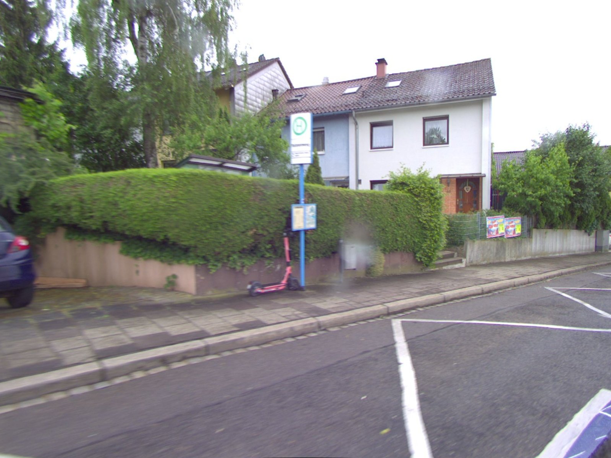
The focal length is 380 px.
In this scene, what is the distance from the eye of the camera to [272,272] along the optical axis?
7504mm

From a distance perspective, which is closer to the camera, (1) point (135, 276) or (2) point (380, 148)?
(1) point (135, 276)

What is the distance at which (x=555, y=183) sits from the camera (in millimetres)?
15229

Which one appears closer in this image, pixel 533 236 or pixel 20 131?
pixel 20 131

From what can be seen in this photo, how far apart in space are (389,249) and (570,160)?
40.2ft

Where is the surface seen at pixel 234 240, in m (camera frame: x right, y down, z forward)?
(-1.24, 0.19, 6.63)

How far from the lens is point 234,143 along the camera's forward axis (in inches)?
440

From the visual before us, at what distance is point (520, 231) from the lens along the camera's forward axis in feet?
48.5

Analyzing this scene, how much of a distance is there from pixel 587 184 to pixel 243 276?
17.1 meters

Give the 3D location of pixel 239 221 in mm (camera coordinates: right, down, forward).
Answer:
(-1139, -131, 6573)

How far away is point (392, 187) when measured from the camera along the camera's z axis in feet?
34.7

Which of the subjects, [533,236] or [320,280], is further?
[533,236]

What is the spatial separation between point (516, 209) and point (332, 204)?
35.4 ft

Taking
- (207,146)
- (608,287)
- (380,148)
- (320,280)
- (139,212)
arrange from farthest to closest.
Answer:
1. (380,148)
2. (207,146)
3. (608,287)
4. (320,280)
5. (139,212)

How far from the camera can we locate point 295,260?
7.82 metres

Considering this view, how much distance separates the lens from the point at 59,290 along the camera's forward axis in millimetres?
7983

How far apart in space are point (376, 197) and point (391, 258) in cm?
171

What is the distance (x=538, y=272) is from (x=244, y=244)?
29.9 feet

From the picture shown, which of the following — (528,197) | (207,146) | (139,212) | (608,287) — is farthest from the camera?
(528,197)

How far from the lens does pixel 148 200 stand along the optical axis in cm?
603

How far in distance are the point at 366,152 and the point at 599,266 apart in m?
10.4

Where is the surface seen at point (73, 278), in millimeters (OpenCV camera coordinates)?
(-5216, 1064, 8540)

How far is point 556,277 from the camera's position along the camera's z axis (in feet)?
36.5
